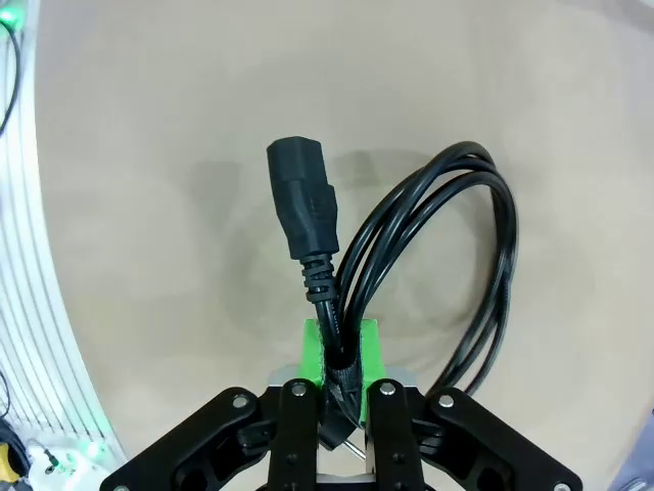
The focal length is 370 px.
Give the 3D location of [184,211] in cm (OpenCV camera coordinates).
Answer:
(-8.7, -2.6, 21.0)

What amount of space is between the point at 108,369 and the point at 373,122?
0.26 m

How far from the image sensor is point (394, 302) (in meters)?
0.23

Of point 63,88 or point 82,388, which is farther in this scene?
point 82,388

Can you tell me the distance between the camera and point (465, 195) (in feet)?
0.69

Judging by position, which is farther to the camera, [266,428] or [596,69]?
[596,69]

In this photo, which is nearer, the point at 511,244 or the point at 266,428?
the point at 266,428

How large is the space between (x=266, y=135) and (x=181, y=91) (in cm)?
5.9

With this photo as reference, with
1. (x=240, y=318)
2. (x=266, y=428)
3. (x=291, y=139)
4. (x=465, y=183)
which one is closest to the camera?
(x=266, y=428)

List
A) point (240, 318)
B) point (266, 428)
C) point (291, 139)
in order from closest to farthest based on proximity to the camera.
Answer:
point (266, 428) < point (291, 139) < point (240, 318)

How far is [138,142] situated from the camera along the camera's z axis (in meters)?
0.20

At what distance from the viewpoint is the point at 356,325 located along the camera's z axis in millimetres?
139

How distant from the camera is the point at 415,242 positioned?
0.719 feet

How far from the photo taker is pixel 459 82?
19.2 cm

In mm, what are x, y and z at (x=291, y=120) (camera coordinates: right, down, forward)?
(-21, -75, 197)

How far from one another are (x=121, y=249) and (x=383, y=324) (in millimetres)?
179

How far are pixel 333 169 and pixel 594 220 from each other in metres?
0.19

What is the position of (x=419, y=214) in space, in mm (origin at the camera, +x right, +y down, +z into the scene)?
(36, -16, 142)

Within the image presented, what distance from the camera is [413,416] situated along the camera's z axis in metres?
0.10

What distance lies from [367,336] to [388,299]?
97 mm

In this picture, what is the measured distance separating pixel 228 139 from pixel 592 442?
444 millimetres

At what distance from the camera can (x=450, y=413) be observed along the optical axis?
9.5 centimetres

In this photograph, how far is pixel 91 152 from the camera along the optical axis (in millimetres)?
197
